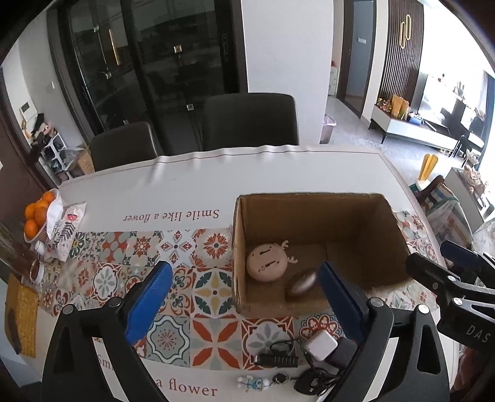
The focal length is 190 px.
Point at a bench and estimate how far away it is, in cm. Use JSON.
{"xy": [277, 166], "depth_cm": 52.8}
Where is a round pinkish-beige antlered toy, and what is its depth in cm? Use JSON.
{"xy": [266, 262], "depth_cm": 30.8}
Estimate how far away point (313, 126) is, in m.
1.396
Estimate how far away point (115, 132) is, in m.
0.589
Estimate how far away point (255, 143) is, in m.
0.732
